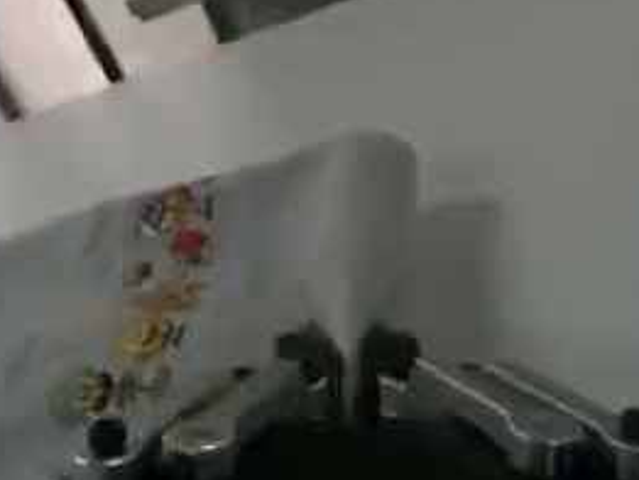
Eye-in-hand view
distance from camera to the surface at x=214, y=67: 21 inches
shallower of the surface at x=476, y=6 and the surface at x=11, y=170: The surface at x=476, y=6
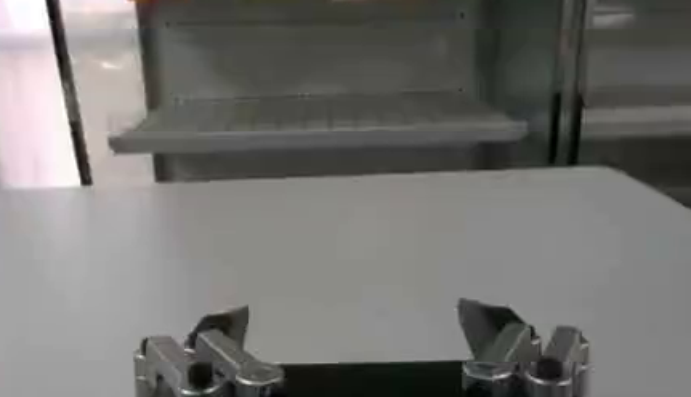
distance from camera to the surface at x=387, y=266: 16 inches
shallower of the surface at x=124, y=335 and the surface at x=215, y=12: The surface at x=124, y=335
